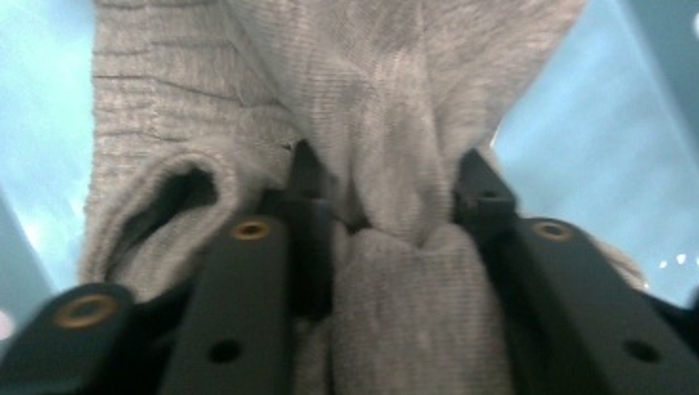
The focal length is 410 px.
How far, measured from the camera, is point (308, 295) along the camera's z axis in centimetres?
8.0

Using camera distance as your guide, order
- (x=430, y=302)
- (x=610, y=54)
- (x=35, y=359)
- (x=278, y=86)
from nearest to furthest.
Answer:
(x=35, y=359)
(x=430, y=302)
(x=278, y=86)
(x=610, y=54)

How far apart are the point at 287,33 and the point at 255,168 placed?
31 millimetres

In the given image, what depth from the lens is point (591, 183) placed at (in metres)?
0.121

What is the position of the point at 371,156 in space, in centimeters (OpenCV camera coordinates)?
(0.5, -0.9, 9.6)

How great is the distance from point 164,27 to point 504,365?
10.8cm

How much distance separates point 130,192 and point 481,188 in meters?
0.079

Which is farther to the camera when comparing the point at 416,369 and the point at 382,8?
the point at 382,8

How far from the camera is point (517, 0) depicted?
103 millimetres

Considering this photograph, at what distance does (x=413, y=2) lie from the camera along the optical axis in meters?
0.101

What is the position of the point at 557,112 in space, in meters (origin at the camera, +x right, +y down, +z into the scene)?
(0.061, -0.025, 0.120)

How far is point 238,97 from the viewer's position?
0.345 feet

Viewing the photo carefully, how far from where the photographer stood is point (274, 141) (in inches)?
4.15

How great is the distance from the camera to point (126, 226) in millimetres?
96

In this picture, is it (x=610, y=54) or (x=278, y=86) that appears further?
(x=610, y=54)

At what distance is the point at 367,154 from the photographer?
0.316ft

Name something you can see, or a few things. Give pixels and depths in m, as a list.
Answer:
- grey knitted cloth (396, 266): 0.081 m

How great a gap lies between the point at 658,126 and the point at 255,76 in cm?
11.6
